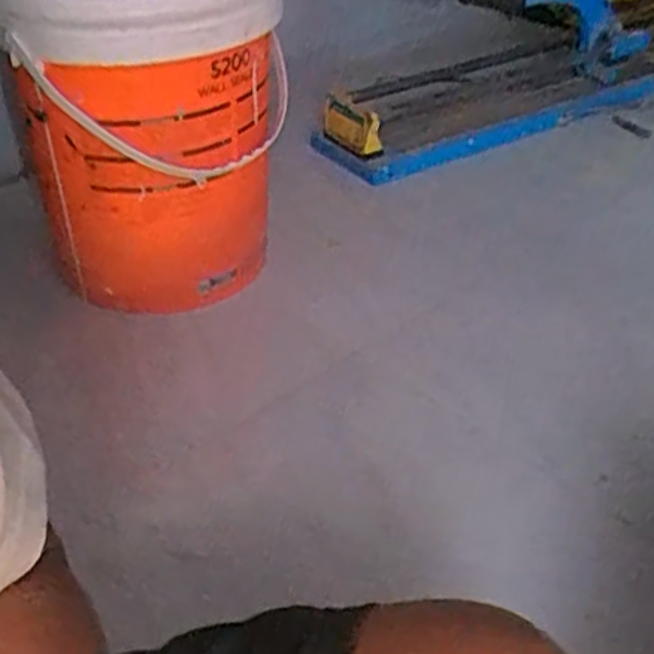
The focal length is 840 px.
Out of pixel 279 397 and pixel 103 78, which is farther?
pixel 279 397

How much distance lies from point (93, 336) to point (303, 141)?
1.685 feet

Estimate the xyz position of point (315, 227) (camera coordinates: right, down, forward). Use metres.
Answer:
(-0.016, -0.134, 1.136)

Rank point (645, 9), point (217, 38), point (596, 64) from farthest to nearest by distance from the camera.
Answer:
1. point (596, 64)
2. point (645, 9)
3. point (217, 38)

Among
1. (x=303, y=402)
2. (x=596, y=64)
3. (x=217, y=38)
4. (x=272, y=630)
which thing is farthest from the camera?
(x=596, y=64)

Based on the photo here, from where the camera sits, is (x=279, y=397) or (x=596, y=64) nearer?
(x=279, y=397)

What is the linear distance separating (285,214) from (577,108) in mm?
577

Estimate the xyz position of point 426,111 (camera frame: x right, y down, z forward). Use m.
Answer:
(0.140, -0.306, 1.198)

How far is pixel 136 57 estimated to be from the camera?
77.1 centimetres

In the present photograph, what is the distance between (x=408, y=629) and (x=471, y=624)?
0.028m

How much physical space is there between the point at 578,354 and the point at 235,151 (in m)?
0.656

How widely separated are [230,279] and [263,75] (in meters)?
0.242

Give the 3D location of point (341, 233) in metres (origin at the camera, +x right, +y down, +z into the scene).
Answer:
(0.018, -0.125, 1.131)

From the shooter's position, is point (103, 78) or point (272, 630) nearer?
point (272, 630)

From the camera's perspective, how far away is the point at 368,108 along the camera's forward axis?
49.86 inches

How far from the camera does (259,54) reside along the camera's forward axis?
869 millimetres

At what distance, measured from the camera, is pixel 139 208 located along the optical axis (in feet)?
2.873

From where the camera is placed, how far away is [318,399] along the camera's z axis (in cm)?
92.9

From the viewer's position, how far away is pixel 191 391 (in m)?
0.954

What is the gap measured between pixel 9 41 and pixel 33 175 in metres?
0.195

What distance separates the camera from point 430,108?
1193 millimetres

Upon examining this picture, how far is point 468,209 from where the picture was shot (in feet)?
4.072

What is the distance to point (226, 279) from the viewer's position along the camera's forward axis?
1002 millimetres
